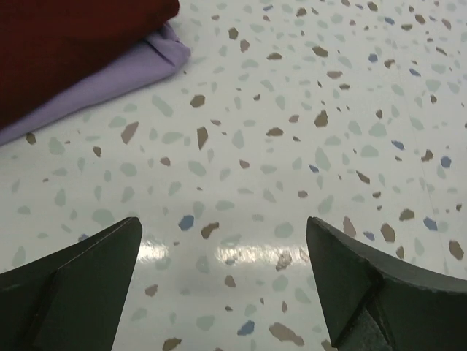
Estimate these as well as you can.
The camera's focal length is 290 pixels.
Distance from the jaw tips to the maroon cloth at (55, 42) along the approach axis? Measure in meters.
0.181 meters
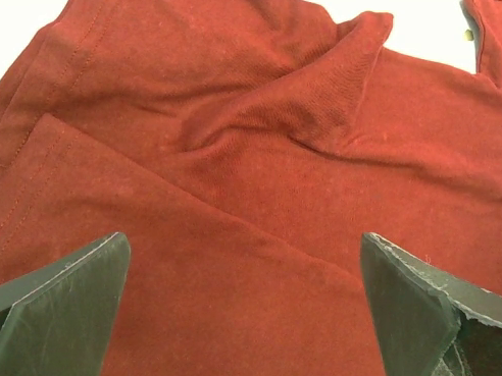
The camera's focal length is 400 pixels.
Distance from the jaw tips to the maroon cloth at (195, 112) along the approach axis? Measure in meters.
0.112 meters
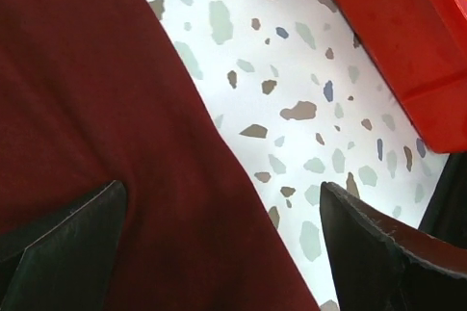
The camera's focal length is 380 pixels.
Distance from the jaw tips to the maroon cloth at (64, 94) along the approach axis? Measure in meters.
0.027 meters
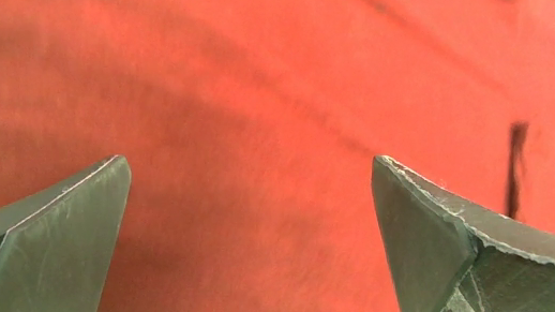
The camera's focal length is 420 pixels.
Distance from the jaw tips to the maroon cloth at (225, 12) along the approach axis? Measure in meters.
0.098 meters
